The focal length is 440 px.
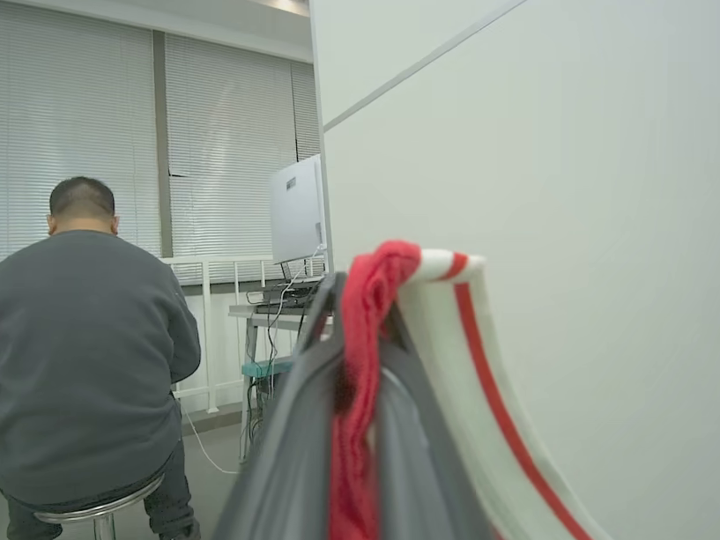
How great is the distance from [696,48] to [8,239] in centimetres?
300.7

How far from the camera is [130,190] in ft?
8.814

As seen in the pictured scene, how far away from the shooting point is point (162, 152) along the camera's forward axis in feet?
9.014

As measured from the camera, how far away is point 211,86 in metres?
2.882

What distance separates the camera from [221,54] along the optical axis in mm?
2946

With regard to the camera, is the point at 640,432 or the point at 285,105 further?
the point at 285,105

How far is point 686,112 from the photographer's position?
1.234ft

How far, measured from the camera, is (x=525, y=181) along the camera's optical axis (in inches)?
20.01

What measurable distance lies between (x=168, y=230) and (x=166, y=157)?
1.552ft

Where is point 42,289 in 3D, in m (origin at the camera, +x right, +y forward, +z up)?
(-0.711, 0.952, -0.043)

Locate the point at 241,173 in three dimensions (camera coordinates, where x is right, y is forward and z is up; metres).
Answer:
(-0.817, 2.945, 0.670)

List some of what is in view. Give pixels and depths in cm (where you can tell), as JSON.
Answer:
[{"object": "round stool", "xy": [104, 512]}, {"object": "person", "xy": [77, 355], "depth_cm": 95.5}]

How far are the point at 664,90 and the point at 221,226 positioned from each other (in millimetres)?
2783

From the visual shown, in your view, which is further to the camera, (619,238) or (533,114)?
(533,114)

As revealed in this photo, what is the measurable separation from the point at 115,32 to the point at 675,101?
3197 millimetres

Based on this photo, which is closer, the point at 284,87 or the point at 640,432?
the point at 640,432

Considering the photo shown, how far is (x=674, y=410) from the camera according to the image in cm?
39.9

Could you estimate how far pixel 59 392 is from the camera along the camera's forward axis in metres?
0.932
